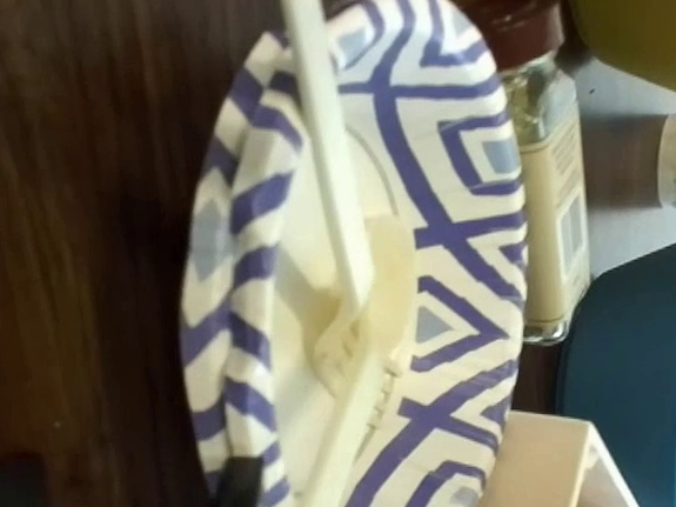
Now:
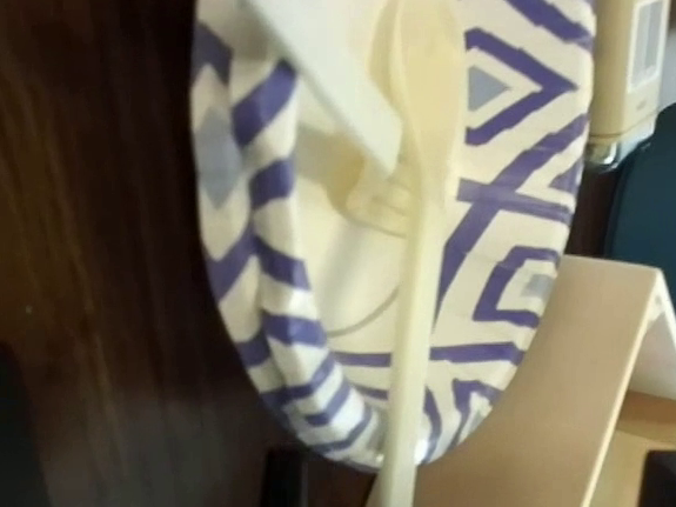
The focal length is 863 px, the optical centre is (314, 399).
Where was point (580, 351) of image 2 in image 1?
[535, 477]
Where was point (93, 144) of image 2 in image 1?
[117, 288]
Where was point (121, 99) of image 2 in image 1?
[141, 252]
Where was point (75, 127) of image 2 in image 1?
[104, 274]
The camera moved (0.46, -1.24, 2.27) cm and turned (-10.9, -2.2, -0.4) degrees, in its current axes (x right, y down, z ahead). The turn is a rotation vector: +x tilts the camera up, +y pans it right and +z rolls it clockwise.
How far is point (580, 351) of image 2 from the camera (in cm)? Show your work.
Match in image 1: (535, 477)
Lens distortion: small
Corrected for the turn = (535, 477) rotated by (10.9, 2.2, 0.4) degrees = (571, 314)
Parallax in y = 314 - 351 = -37 px
Pixels from centre = 314 - 399 = -85 px
Depth = (focal length * move down - pixels from centre * move ahead) / parallax = (863 * (-1.24) - (-85) * 2.27) / (-37) = (-1070.12 - (-192.95)) / (-37) = -877.17 / (-37) = 23.7 cm
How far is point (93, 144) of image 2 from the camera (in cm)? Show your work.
Match in image 1: (117, 288)
Lens distortion: small
Corrected for the turn = (117, 288) rotated by (10.9, 2.2, 0.4) degrees = (145, 115)
Parallax in x = 145 - 93 = 52 px
Pixels from centre = 145 - 314 = -169 px
Depth = (focal length * move right - pixels from centre * move ahead) / parallax = (863 * 0.46 - (-169) * 2.27) / 52 = (396.98 - (-383.63)) / 52 = 780.61 / 52 = 15.0 cm
